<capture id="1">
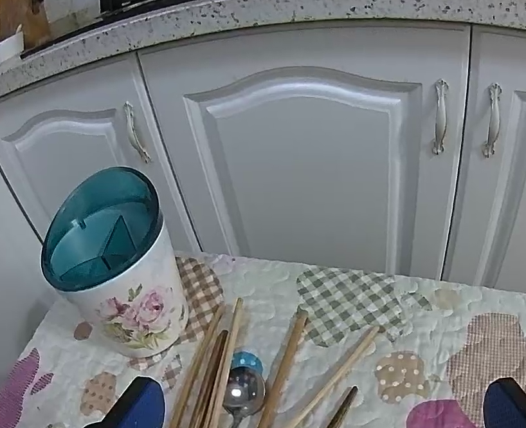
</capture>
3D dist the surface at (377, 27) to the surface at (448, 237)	0.349 meters
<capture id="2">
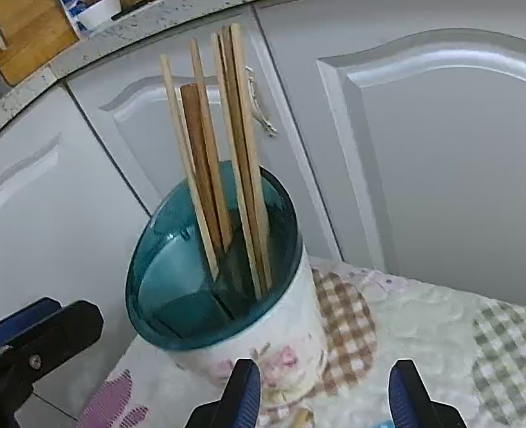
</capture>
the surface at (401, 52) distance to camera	0.371 meters
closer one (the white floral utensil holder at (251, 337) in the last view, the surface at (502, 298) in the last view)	the white floral utensil holder at (251, 337) in the last view
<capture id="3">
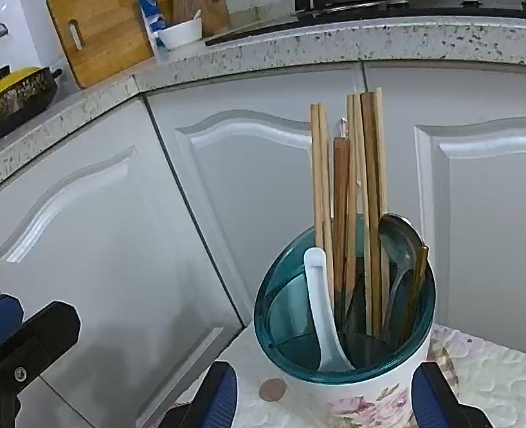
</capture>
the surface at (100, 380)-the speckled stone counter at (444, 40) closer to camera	the speckled stone counter at (444, 40)
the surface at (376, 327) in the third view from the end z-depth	0.326 meters
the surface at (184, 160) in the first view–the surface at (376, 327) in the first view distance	0.417 meters
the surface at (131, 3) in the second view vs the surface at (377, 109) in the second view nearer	the surface at (377, 109) in the second view
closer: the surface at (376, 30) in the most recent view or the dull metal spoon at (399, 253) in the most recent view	the dull metal spoon at (399, 253) in the most recent view
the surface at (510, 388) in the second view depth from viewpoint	0.208 meters
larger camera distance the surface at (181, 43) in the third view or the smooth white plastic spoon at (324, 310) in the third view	the surface at (181, 43) in the third view
